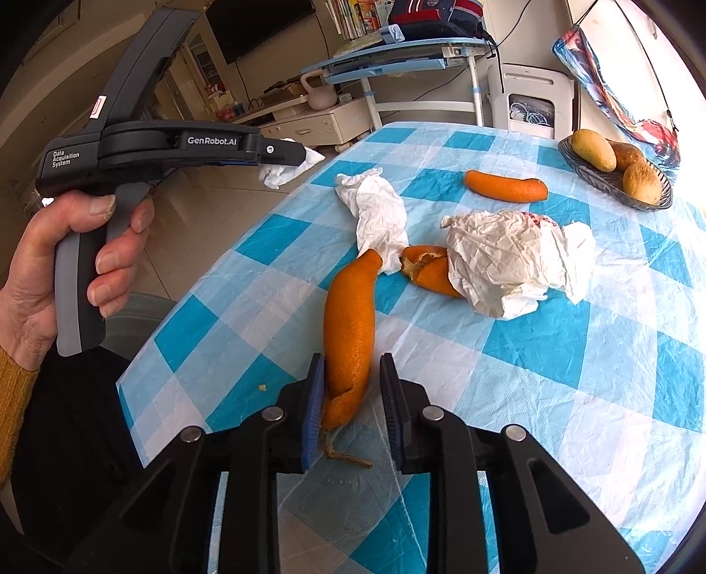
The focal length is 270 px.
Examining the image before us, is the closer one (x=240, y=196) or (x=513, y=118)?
(x=513, y=118)

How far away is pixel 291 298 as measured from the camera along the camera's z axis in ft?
0.591

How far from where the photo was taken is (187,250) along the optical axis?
1324mm

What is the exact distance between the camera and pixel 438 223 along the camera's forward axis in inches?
7.35

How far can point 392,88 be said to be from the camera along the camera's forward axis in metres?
1.211

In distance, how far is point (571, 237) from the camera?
4.12 inches

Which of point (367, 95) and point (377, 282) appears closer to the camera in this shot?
point (377, 282)

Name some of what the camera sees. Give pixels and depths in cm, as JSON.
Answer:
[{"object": "long orange peel", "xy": [351, 335], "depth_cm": 11.4}]

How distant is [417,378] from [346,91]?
1732 millimetres

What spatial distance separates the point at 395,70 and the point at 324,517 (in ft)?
3.771

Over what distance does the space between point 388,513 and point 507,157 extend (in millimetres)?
311

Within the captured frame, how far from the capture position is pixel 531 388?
101mm

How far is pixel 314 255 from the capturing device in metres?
0.201

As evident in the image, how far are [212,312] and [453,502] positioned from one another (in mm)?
204

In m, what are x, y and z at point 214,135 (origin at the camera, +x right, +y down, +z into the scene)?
(-0.066, -0.076, 0.100)

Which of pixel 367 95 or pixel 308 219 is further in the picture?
pixel 367 95

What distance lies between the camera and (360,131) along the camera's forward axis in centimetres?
136.1

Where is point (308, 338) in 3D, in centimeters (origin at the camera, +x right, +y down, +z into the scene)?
(-2.6, 2.4, 15.5)
